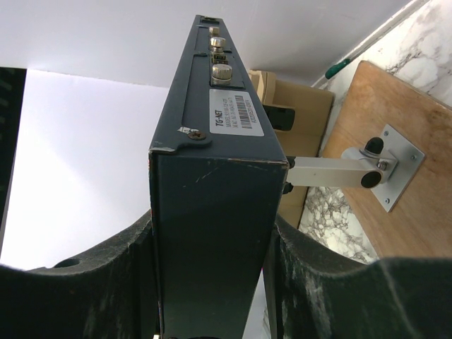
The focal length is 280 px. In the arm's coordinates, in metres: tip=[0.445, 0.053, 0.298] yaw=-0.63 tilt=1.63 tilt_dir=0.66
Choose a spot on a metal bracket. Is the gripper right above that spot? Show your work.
Metal bracket: at (408, 155)
Where the gripper would land: right of the picture
Gap right in the picture: about -0.042 m
Gap up in the picture: about 0.215 m
Picture right, in the arm's axes = (cos(yaw), sin(yaw)) = (cos(-0.63), sin(-0.63)) = (0.808, -0.589)
Picture up, in the arm's axes = (-sin(yaw), cos(yaw)) = (0.589, 0.808)
Move = gap right * picture right + gap up * picture up = -0.042 * (0.808, -0.589) + 0.215 * (0.589, 0.808) = (0.093, 0.198) m
Target = tip + move = (0.445, 0.053) + (0.093, 0.198) = (0.538, 0.251) m
Distance to move = sqrt(0.093^2 + 0.198^2) = 0.219 m
Lined up (within 0.02 m)? 0.219 >= 0.02, so no
